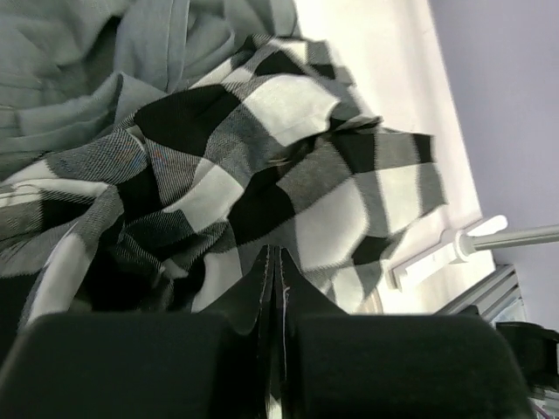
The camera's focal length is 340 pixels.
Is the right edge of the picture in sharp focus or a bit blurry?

A bit blurry

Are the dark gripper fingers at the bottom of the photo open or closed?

Closed, or nearly so

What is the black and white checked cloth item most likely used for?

Wearing, as clothing

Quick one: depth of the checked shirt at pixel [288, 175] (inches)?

7.3

